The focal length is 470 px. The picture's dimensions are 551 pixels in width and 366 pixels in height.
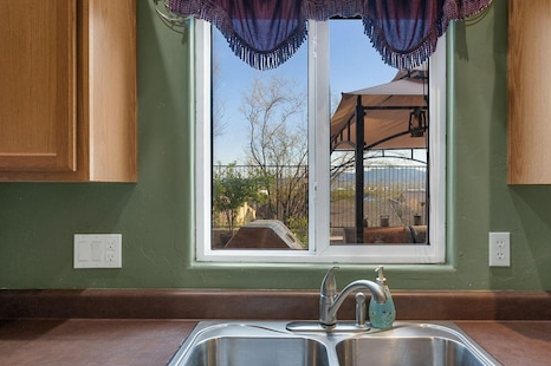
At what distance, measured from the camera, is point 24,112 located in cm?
121

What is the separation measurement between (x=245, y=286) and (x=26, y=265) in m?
0.73

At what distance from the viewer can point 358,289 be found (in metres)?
1.36

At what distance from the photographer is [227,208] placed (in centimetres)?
169

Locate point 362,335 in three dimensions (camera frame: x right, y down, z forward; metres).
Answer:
(0.26, 0.45, 1.37)

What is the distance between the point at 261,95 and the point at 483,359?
1.10 metres

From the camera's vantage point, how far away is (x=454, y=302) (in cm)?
148

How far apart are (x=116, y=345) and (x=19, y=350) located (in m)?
0.25

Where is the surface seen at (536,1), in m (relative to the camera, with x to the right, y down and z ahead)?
(0.76, -0.53, 1.33)

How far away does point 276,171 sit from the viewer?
170cm

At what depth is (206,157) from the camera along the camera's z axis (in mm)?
1660

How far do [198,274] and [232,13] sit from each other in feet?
2.84

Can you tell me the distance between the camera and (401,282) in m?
1.53

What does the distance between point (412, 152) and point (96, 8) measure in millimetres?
1107

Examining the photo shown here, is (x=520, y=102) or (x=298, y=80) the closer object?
(x=520, y=102)

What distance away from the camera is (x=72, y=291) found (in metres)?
1.57

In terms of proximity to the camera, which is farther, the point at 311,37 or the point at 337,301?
the point at 311,37

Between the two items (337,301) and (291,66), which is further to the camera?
(291,66)

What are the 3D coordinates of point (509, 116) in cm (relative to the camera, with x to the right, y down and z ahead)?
(77, -22, 150)

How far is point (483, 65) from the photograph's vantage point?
1.52m

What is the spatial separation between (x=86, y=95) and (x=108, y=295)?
2.26ft
